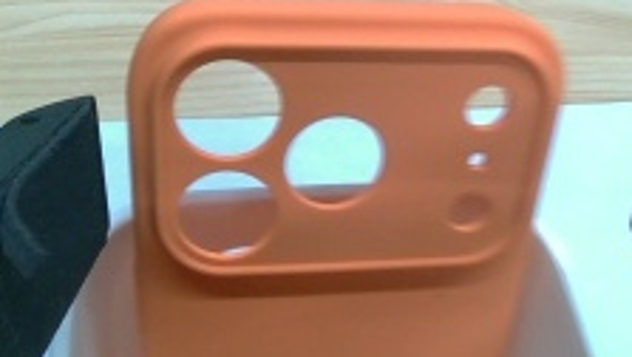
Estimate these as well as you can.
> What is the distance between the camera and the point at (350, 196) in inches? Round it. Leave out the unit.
4
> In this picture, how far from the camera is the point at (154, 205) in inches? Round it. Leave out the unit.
4
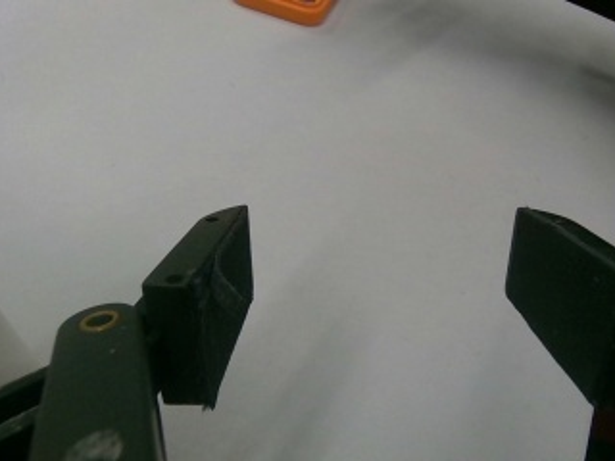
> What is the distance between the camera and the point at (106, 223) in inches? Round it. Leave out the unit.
8
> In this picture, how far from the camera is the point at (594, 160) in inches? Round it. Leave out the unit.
11
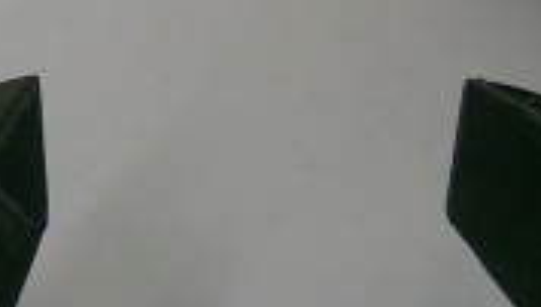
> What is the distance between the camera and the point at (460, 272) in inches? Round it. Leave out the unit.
8
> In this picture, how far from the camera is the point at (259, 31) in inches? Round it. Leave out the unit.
10
